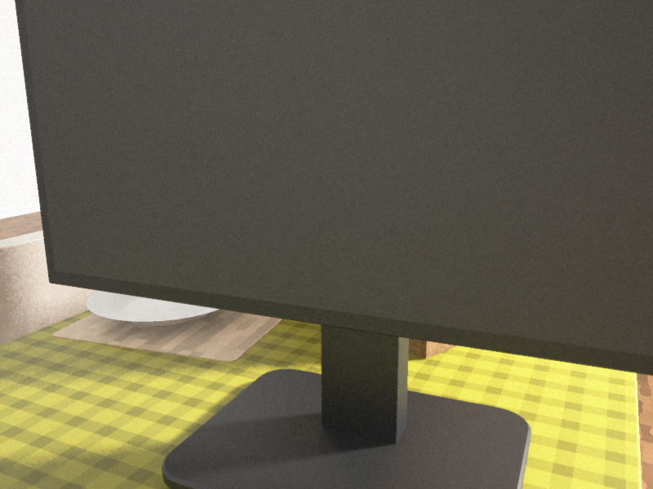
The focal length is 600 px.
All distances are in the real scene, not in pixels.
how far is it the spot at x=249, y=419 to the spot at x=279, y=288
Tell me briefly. 10.7 cm
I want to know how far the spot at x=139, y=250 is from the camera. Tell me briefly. 44.3 cm or so.
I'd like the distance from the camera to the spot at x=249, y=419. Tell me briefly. Estimated at 43.7 cm.
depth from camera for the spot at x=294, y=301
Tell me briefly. Estimated at 40.0 cm.
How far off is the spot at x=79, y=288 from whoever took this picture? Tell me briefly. The spot at x=79, y=288 sits about 227.9 cm away.
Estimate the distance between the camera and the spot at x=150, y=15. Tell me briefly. I'd estimate 39.5 cm.
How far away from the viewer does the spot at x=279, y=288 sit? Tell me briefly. The spot at x=279, y=288 sits about 40.2 cm away.
